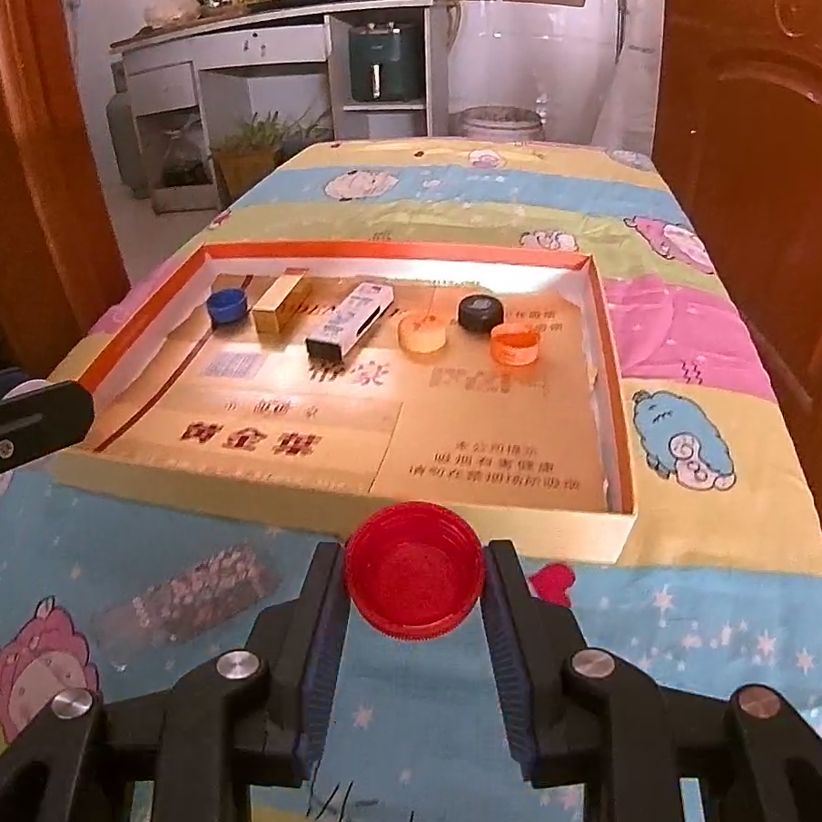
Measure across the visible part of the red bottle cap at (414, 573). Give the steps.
True size: about 2.9 cm
Edge pixels: (414, 501), (414, 640)
Size in the image = 640 - 501 = 139 px
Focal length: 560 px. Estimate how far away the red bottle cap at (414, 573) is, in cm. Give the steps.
Distance from the camera = focal length * true size / size in the image = 560 * 2.9 / 139 = 11.7 cm
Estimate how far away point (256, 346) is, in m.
0.349
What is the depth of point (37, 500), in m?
0.257
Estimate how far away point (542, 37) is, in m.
1.755
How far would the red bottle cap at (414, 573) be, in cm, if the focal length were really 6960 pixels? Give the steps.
Distance from the camera = focal length * true size / size in the image = 6960 * 2.9 / 139 = 145.2 cm
